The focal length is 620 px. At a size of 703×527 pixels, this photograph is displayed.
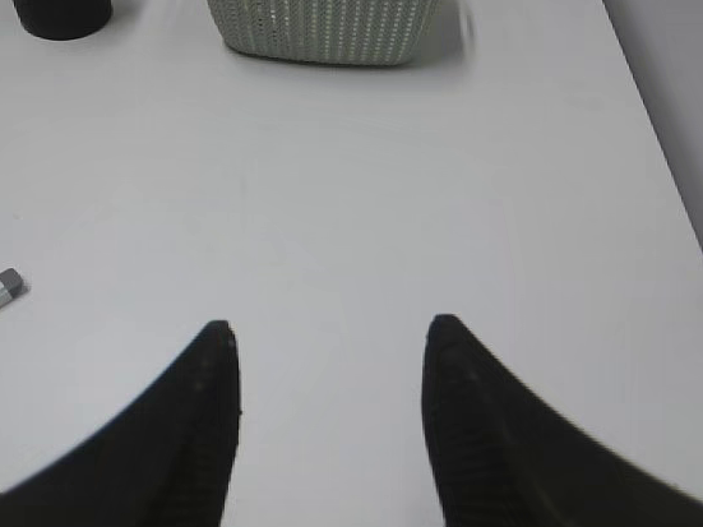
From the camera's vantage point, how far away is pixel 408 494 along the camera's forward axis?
32.4 centimetres

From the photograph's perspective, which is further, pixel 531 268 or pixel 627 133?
pixel 627 133

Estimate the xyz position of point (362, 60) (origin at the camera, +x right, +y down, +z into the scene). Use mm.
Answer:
(9, -166, 505)

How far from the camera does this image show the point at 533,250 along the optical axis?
41.7cm

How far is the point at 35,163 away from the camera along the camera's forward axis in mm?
428

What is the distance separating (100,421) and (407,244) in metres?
0.210

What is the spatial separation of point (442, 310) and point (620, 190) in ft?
0.569

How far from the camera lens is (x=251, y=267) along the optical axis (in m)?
0.393

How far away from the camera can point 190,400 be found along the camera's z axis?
8.9 cm

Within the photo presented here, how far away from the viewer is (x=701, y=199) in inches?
18.18

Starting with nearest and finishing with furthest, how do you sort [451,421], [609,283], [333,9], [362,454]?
[451,421], [362,454], [609,283], [333,9]

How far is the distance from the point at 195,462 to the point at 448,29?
531 mm

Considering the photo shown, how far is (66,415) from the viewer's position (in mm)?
333

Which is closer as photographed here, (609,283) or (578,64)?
(609,283)

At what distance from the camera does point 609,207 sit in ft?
1.456

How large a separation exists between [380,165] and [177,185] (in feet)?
0.472

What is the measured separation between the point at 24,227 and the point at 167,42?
0.678 feet

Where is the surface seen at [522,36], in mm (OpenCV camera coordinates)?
(152, -202, 554)

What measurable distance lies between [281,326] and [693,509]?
31.6 centimetres

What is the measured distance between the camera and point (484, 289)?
1.302ft

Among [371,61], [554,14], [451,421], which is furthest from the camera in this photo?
[554,14]

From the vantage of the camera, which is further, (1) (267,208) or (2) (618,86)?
(2) (618,86)

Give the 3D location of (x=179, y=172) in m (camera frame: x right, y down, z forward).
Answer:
(-0.120, -0.063, 0.434)
